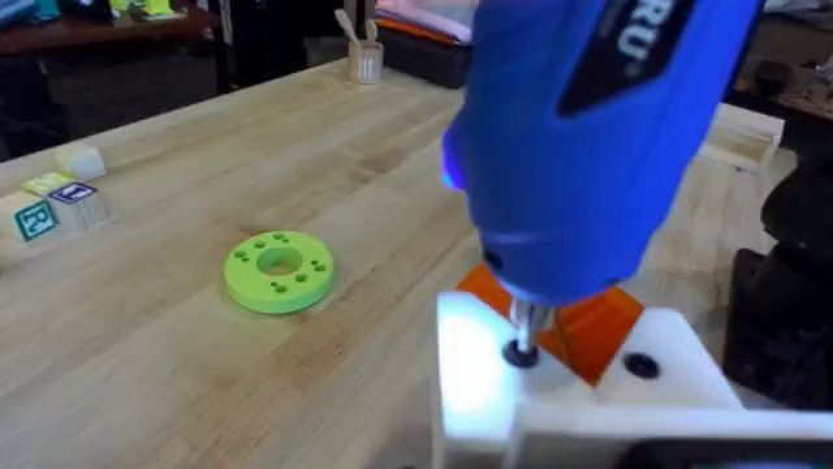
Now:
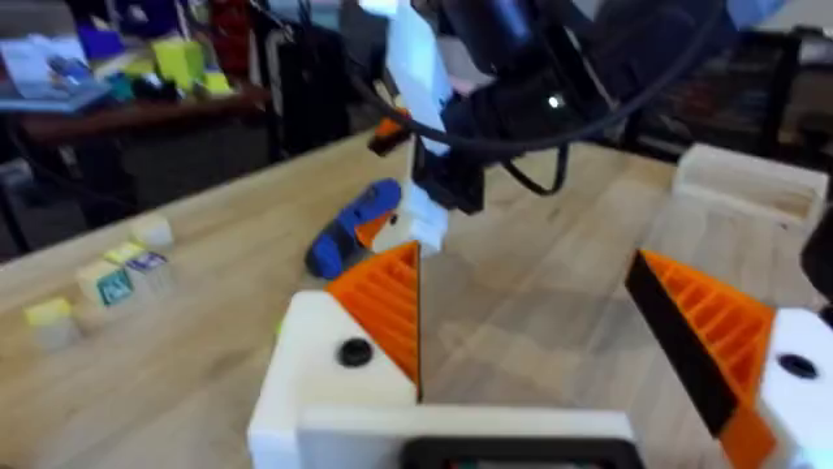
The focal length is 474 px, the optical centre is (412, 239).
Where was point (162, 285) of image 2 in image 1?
[92, 218]
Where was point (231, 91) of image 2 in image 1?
[173, 15]
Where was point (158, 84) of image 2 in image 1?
[88, 2]
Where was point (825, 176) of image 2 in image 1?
[782, 121]
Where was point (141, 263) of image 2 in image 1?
[66, 194]
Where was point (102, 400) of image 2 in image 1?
[26, 342]
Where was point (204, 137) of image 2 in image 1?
[146, 66]
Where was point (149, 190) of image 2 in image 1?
[85, 123]
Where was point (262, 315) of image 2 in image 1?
[208, 252]
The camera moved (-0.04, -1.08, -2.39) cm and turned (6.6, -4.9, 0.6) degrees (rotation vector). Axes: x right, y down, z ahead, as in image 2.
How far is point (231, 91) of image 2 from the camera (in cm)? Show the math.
In image 1: (173, 15)
Lens distortion: small
Without the rotation = (173, 15) rotated by (-6.6, 4.9, -0.6) degrees = (229, 88)
Shift in y = 88 - 91 = -3 px, too small to triangulate
Depth by eye ≈ 149.9 cm
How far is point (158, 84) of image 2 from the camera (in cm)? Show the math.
In image 1: (88, 2)
Lens distortion: small
Without the rotation = (88, 2) rotated by (-6.6, 4.9, -0.6) degrees = (156, 80)
Shift in y = 80 - 84 = -4 px, too small to triangulate
Depth by eye ≈ 137.8 cm
